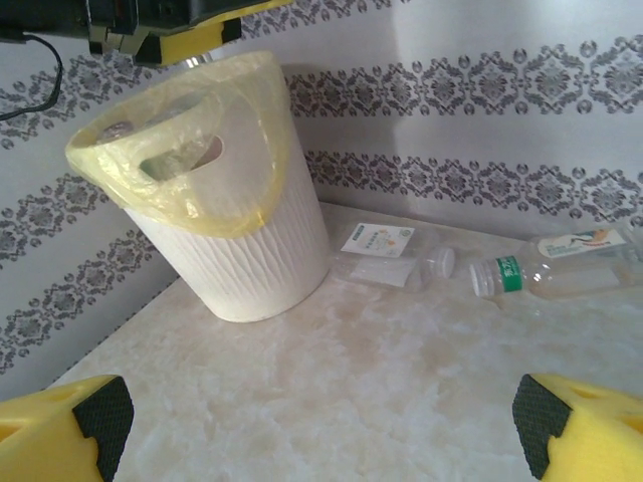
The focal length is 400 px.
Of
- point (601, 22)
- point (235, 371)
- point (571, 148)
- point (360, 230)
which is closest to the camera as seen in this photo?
point (601, 22)

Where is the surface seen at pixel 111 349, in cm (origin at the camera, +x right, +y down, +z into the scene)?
(-33.3, 16.6, 62.0)

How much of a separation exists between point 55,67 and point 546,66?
0.648 metres

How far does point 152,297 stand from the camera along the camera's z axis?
75.6 centimetres

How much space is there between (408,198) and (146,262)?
0.490 meters

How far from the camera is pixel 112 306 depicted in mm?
703

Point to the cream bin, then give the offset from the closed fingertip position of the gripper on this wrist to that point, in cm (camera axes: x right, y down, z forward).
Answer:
(231, 222), offset (-10.2, -6.1, 35.0)

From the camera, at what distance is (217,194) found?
422 mm

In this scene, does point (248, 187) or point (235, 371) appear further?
point (235, 371)

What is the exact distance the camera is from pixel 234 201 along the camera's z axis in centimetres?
43.2

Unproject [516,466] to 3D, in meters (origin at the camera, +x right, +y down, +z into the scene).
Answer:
(0.163, 0.185, 0.326)

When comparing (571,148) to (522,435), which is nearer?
(522,435)

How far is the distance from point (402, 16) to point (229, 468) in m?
0.530

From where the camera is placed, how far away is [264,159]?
42.9 centimetres

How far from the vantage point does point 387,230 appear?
54.3cm

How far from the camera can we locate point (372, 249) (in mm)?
525

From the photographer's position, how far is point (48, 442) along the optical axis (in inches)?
2.67

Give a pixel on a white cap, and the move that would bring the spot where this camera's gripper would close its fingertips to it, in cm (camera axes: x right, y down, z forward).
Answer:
(484, 279), offset (18.0, 0.3, 34.4)

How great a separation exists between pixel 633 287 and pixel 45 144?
0.789 m
